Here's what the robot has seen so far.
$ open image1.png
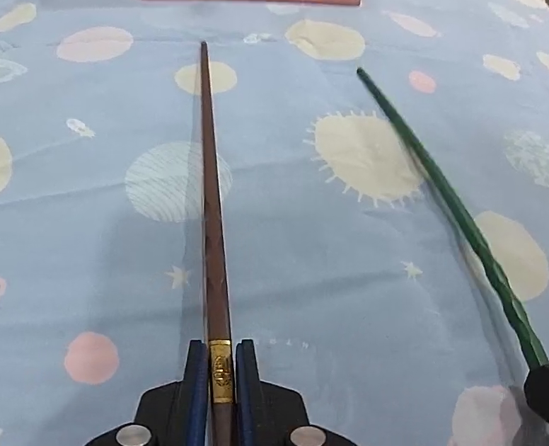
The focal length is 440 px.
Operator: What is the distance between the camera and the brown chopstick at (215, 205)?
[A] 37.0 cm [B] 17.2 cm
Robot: B
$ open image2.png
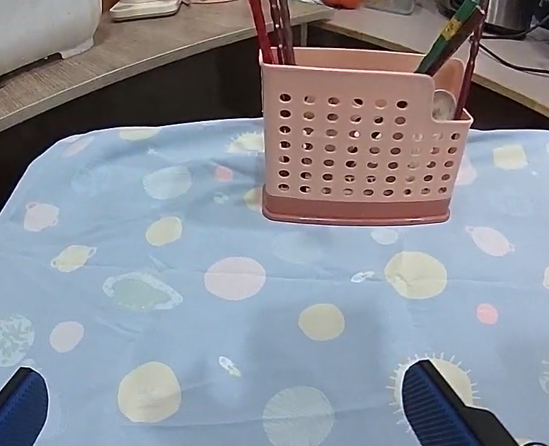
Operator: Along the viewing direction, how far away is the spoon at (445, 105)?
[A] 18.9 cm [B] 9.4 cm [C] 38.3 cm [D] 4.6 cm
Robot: C
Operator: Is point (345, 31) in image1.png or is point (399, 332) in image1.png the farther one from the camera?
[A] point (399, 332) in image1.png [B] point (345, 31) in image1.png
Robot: B
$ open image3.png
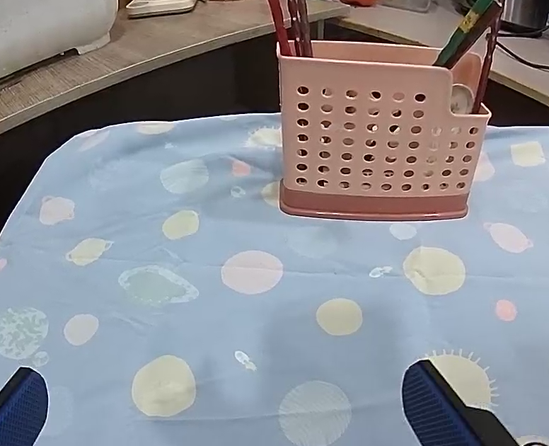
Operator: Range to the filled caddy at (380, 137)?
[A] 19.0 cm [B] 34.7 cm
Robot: B
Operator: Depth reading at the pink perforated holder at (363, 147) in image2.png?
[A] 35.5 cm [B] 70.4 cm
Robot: A
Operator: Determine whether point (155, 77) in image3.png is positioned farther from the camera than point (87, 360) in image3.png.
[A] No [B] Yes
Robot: B
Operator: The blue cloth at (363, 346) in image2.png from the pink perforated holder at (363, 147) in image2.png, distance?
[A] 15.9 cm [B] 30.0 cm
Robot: A
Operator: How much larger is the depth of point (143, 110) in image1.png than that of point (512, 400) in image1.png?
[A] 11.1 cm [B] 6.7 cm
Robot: B
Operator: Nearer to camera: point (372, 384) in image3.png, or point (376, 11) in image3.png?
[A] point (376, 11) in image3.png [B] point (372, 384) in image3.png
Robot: B
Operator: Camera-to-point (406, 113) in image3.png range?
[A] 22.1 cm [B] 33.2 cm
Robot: B
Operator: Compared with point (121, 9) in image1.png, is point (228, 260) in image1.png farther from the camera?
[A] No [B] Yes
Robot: A
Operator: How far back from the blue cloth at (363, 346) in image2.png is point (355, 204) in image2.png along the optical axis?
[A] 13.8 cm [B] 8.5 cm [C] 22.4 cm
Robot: B
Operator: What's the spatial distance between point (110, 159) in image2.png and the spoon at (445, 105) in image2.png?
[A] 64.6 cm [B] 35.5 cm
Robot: B
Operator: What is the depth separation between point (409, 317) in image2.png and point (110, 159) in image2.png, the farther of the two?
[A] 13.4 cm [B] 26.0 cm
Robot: A
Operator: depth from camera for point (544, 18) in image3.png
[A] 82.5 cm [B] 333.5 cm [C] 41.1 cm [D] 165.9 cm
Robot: A
